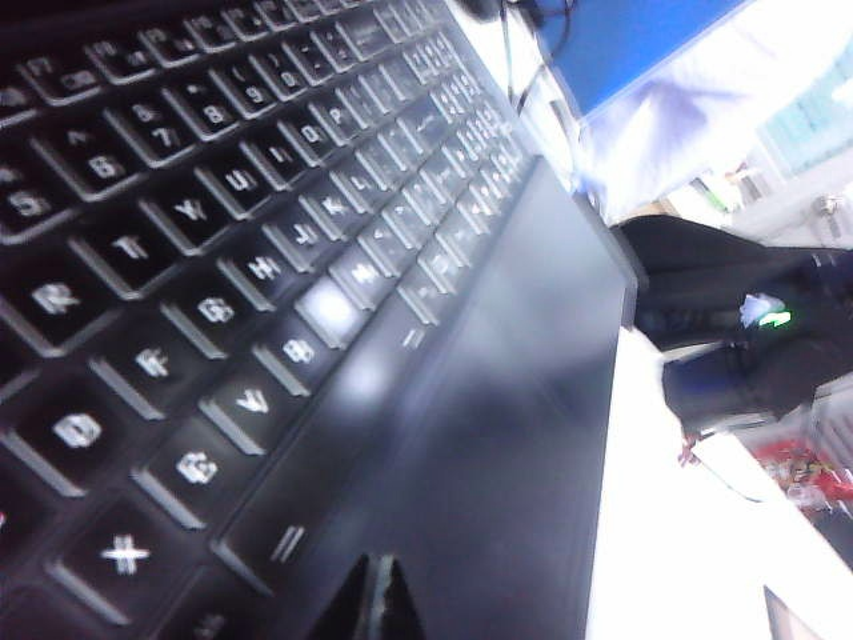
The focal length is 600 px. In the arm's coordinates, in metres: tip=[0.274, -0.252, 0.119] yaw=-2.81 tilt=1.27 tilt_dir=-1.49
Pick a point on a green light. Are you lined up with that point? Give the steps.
Green light: pixel (780, 319)
Where the gripper would land if lowered vertically: below the image
Gap right in the image: about 0.338 m
Gap up in the image: about 0.244 m
Image right, in the arm's axes = (cos(yaw), sin(yaw)) = (cos(-2.81), sin(-2.81)) = (-0.946, -0.326)
Image up, in the arm's axes = (-sin(yaw), cos(yaw)) = (0.326, -0.946)
Move = gap right * image right + gap up * image up = 0.338 * (-0.946, -0.326) + 0.244 * (0.326, -0.946) = (-0.240, -0.341) m
New position = tip + move = (0.274, -0.252) + (-0.240, -0.341) = (0.034, -0.593) m
Length of the move = sqrt((-0.240)^2 + (-0.341)^2) = 0.417 m
Lined up (within 0.02 m)? 0.417 >= 0.02, so no
